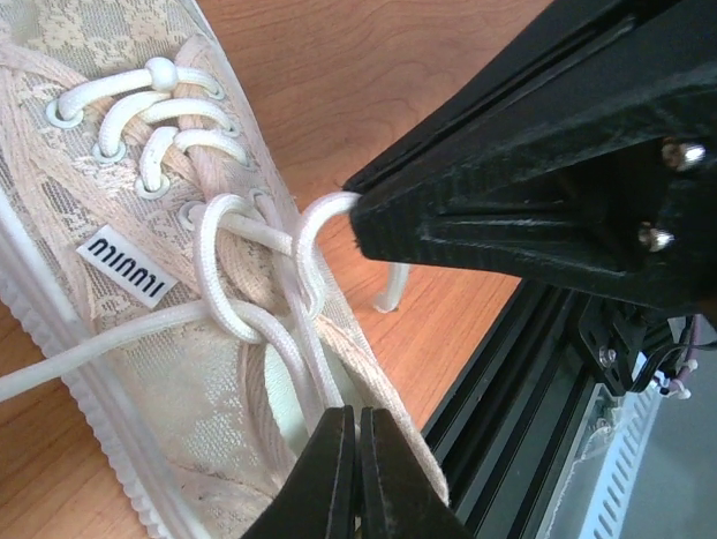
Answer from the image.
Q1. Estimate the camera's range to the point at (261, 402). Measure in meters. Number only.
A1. 0.111

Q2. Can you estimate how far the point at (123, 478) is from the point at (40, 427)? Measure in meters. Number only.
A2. 0.030

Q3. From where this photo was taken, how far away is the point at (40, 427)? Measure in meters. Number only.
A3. 0.140

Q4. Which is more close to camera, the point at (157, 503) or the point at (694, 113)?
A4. point at (694, 113)

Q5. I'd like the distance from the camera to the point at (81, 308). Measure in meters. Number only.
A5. 0.114

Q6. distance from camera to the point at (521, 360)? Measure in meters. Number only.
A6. 0.288

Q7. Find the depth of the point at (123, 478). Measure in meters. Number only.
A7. 0.145

